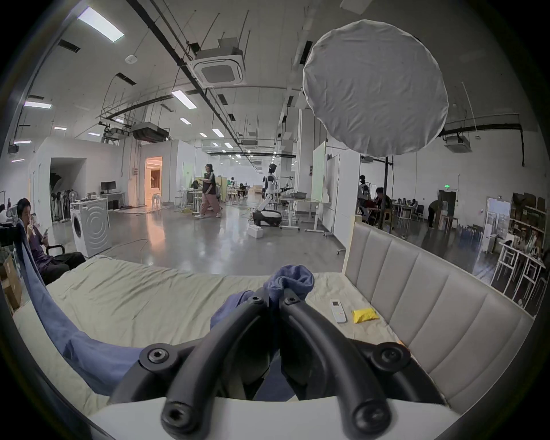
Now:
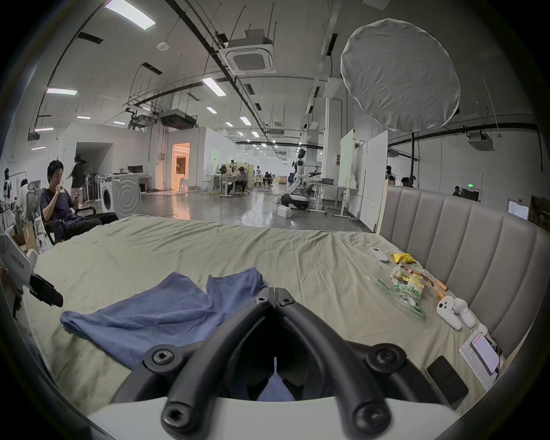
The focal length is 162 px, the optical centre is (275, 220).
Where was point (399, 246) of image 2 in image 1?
[364, 293]
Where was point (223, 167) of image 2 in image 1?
[195, 182]
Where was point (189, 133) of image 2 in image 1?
[162, 147]
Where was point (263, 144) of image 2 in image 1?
[237, 155]
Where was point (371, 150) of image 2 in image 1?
[344, 159]
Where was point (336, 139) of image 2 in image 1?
[309, 149]
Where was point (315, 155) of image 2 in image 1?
[290, 164]
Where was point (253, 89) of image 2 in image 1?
[226, 100]
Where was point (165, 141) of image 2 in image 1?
[137, 154]
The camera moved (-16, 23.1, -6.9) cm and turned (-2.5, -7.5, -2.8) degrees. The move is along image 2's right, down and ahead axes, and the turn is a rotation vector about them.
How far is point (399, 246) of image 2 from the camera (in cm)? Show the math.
Match in image 1: (364, 293)
Lens distortion: too large to triangulate
Depth by eye: about 73.1 cm
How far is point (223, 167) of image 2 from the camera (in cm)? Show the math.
Match in image 1: (195, 182)
Lens distortion: too large to triangulate
Depth by eye: about 593.6 cm
